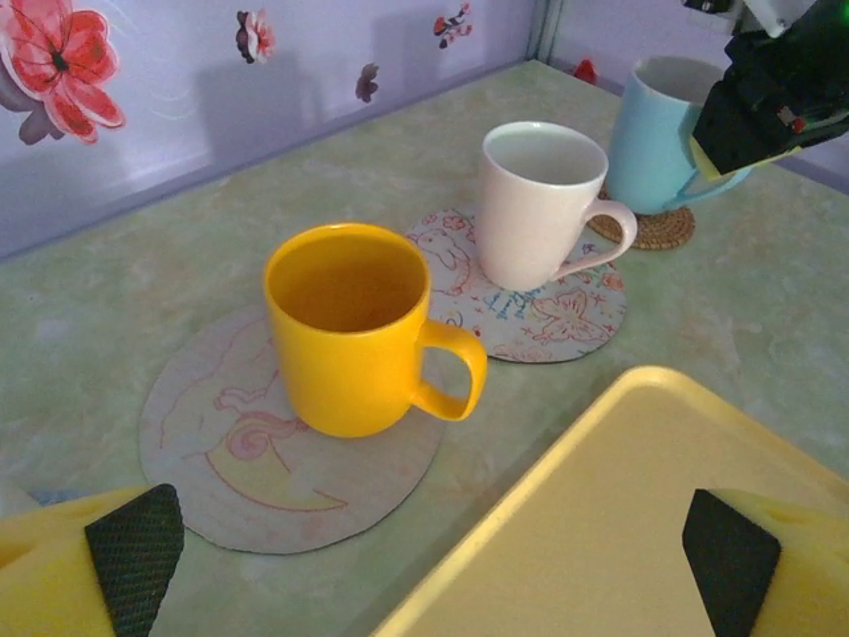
remaining stroke from the jaw tips to the light blue cup at pixel <653, 173>: 35 cm.
left/right shift for the bare brown woven coaster at pixel <665, 231>: 20 cm to the right.
the yellow cup at pixel <346, 284> lateral offset from jaws: 5 cm to the left.
required vertical end effector shift to the yellow tray at pixel <576, 554>, wrist frame: 16 cm down.
side offset from the gripper to the white cup at pixel <544, 171>: 8 cm to the right.
